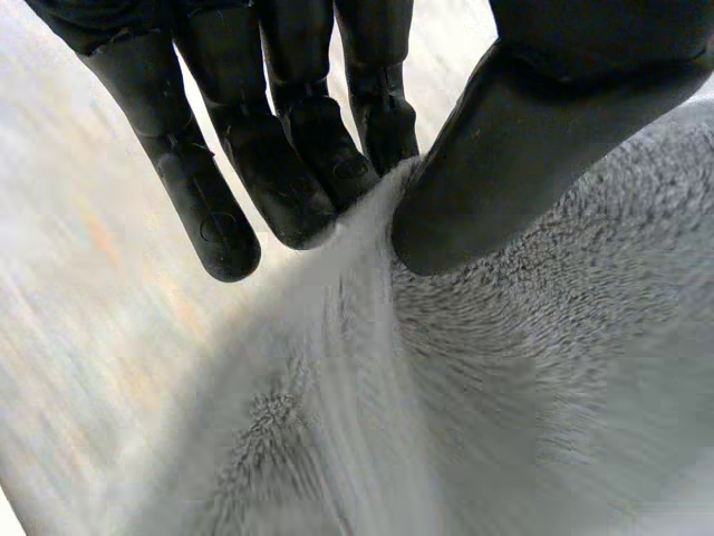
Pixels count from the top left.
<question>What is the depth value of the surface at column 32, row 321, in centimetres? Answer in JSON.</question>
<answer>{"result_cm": 52.1}</answer>
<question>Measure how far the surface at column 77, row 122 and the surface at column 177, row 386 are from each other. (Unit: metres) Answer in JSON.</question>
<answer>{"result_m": 0.350}</answer>
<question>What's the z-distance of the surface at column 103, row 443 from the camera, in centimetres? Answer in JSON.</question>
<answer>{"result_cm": 50.8}</answer>
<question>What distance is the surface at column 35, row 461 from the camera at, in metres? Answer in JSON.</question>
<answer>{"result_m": 0.505}</answer>
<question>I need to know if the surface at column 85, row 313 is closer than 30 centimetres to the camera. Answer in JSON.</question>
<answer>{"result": false}</answer>
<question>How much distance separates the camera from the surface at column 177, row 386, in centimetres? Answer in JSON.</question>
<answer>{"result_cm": 52.7}</answer>
